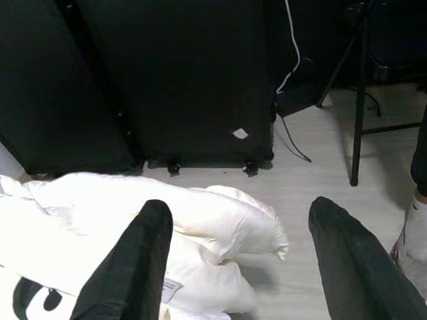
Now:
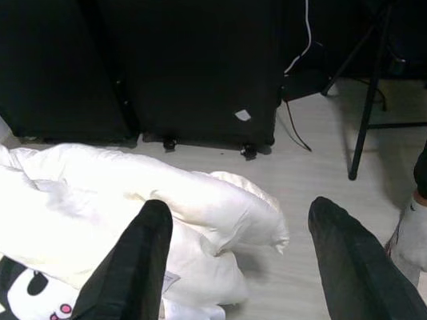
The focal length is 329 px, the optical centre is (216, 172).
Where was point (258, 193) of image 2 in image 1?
[252, 202]
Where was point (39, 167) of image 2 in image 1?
[49, 196]
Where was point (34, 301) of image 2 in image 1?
[50, 315]
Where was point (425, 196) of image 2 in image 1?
[424, 194]
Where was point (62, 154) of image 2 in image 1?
[69, 182]
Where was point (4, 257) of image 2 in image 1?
[22, 278]
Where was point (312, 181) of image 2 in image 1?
[314, 190]
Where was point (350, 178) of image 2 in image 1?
[352, 184]
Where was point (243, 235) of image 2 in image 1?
[243, 244]
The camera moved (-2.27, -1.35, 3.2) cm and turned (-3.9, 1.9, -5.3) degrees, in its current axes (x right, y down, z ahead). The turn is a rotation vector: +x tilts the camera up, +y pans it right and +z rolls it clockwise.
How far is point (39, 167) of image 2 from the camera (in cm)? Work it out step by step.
Same point in image 1: (49, 196)
Lens distortion: small
With the camera's turn undone = (49, 196) rotated by (3.9, -1.9, 5.3) degrees = (35, 158)
Disparity in y = 158 - 167 = -9 px, too small to triangulate
Depth ≈ 39.8 cm
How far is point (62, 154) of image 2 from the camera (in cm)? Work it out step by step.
Same point in image 1: (69, 182)
Lens distortion: small
With the camera's turn undone = (69, 182) rotated by (3.9, -1.9, 5.3) degrees = (56, 145)
Disparity in y = 145 - 154 = -9 px, too small to triangulate
Depth ≈ 41.2 cm
